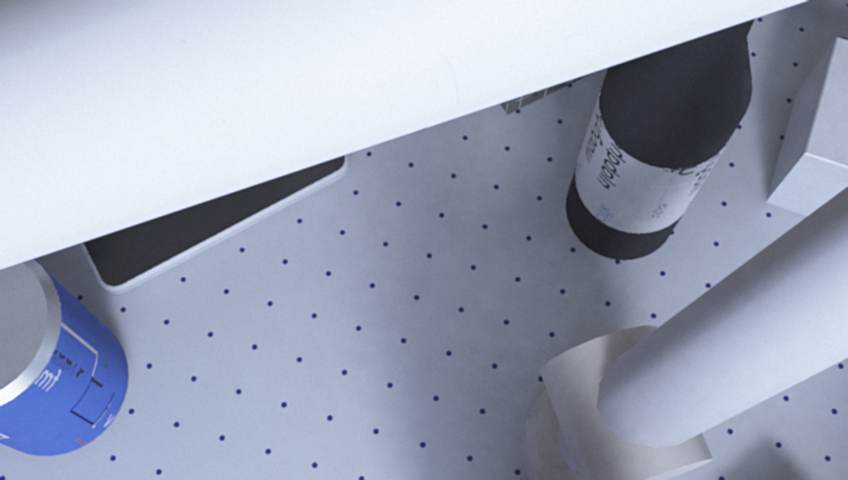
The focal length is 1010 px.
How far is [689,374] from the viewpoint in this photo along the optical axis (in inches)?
13.19

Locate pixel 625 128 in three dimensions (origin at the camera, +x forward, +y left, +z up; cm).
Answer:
(41.8, -8.4, 4.6)

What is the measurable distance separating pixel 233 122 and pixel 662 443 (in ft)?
0.948

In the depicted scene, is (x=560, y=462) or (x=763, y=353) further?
(x=560, y=462)

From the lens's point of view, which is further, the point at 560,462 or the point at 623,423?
the point at 560,462

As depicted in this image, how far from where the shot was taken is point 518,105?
1.850 feet

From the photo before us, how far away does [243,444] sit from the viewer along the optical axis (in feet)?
1.650

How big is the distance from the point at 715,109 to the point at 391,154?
211 mm

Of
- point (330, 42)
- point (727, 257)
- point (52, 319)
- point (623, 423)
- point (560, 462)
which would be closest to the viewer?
point (330, 42)

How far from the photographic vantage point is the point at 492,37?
0.120 meters

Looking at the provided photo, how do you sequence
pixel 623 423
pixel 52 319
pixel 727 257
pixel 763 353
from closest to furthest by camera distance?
pixel 763 353 → pixel 623 423 → pixel 52 319 → pixel 727 257

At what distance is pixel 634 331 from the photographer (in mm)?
403

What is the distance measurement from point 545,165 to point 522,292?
0.075m

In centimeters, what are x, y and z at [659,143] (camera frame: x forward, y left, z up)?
(41.1, -9.6, 3.9)

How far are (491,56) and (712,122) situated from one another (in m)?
0.299

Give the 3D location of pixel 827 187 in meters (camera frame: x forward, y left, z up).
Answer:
(0.512, -0.205, 0.027)

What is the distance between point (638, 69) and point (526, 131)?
6.67 inches

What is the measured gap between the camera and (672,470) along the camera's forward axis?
38.3 cm

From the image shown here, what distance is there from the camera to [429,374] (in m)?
0.515

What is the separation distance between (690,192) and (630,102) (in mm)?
78

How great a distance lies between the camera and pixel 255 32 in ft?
0.401

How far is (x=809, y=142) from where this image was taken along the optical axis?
494 mm
